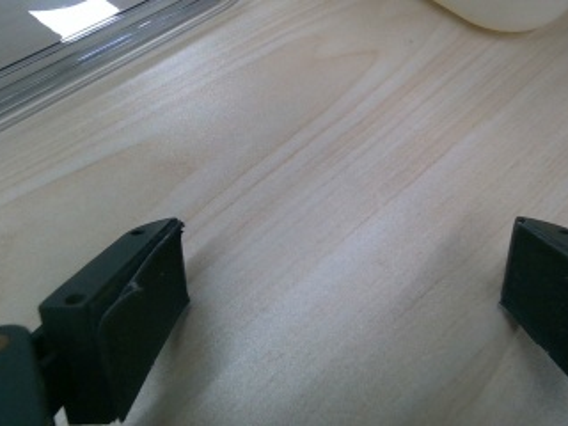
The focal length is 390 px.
Input: Report the depth value at the tray seen at [64, 20]. No need to be exact.
Output: 16 centimetres
Input: Estimate how far from the lens the spot at [185, 64] is. No need to be exact.
Output: 14 centimetres
Input: Camera distance of the spot at [496, 32]? No need to be exact.
Output: 15 centimetres
Input: Which lies at a shorter distance from the camera: the spot at [183, 22] or the spot at [545, 146]?
Output: the spot at [545, 146]
Input: How far back from the lens is the spot at [23, 110]? No need to be exact.
Output: 13 centimetres
Input: how far is it the spot at [23, 110] to the tray seen at [64, 20]
No need to be exact.
Output: 5 centimetres
